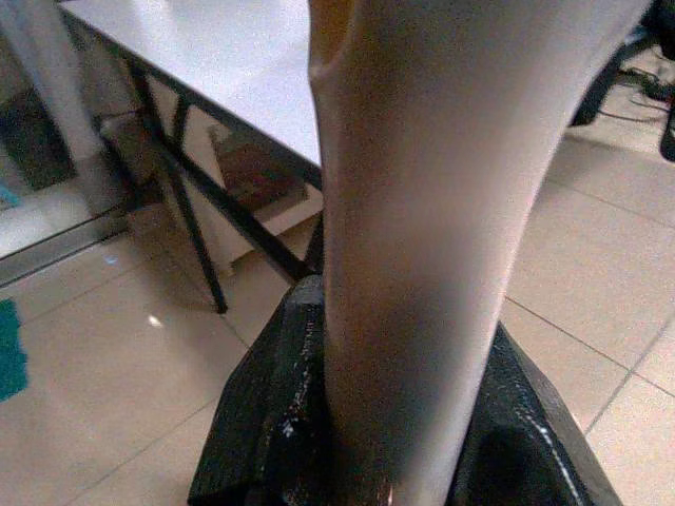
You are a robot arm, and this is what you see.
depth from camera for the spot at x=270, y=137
25.5 centimetres.
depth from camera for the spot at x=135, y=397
85.3 centimetres.
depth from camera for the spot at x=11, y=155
101.7 centimetres.
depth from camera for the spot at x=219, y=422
6.0 centimetres.
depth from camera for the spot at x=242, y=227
54.6 centimetres.
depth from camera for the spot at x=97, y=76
90.9 centimetres.
